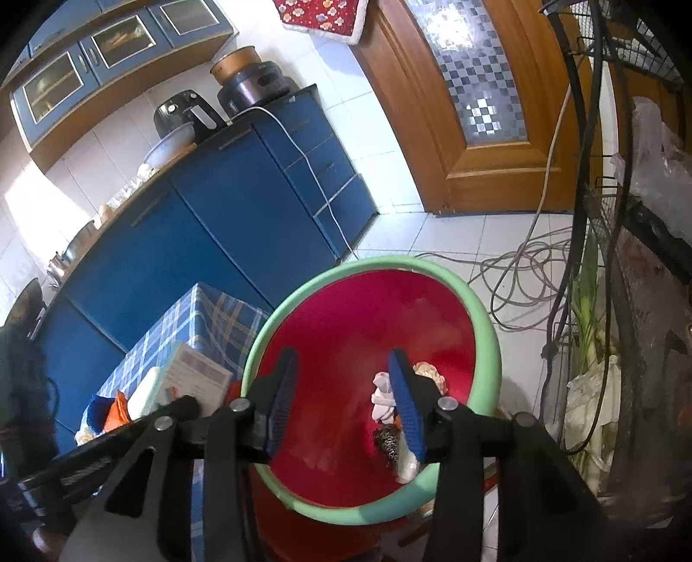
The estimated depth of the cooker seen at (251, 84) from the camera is 798 mm.
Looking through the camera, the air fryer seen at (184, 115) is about 735 mm away.
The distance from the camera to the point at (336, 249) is 1215 mm.
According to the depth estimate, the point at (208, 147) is 704 mm from the camera.
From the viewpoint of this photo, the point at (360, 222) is 1312 mm away.
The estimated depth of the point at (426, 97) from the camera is 744 mm.
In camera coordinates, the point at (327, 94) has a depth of 971 mm.
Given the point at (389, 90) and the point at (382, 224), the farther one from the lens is the point at (382, 224).
